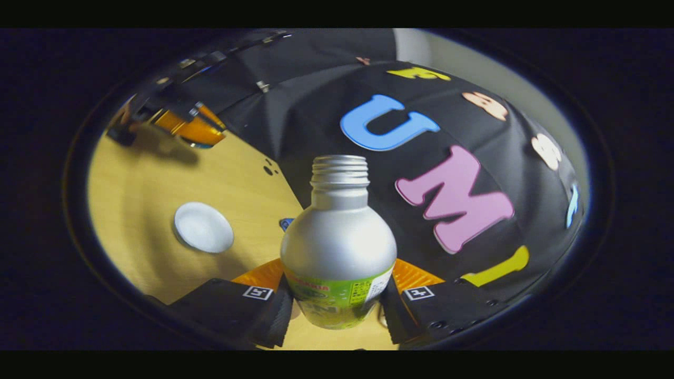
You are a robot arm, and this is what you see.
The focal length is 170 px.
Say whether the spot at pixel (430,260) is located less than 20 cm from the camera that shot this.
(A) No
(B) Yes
A
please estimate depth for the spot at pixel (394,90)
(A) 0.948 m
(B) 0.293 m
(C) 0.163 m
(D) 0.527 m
D
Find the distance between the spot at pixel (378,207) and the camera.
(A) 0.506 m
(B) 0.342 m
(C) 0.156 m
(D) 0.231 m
A
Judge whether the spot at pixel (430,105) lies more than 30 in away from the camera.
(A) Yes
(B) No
B
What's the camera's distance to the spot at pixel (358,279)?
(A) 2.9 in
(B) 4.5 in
A
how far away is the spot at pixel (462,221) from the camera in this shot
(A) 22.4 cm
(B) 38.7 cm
B
